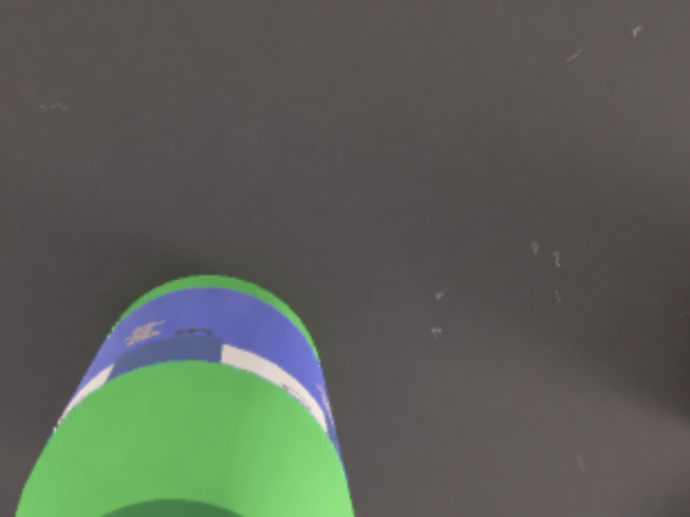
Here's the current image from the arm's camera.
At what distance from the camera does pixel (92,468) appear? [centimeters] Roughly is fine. ~15 cm
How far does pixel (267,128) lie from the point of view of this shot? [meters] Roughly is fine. ~0.25 m
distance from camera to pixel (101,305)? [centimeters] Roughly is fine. ~25 cm
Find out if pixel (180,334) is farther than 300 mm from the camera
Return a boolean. false
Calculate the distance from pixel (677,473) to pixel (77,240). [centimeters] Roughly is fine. ~12 cm
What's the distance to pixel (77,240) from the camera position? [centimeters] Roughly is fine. ~25 cm
